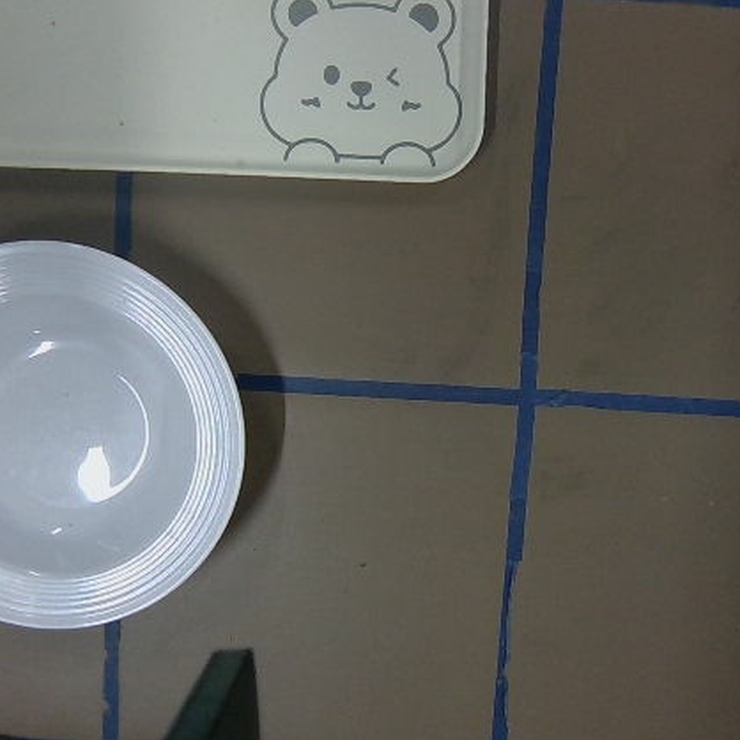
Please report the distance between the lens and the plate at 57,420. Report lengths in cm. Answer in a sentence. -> The plate at 57,420 sits 49.0 cm from the camera.
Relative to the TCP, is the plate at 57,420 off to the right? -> No.
